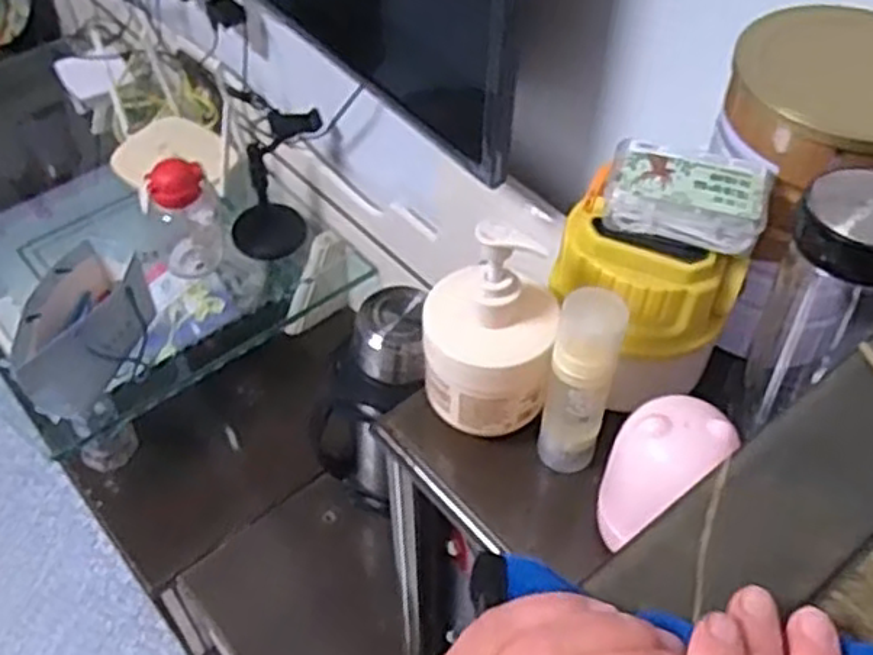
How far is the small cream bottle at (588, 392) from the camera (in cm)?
49.6
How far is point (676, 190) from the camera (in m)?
0.47
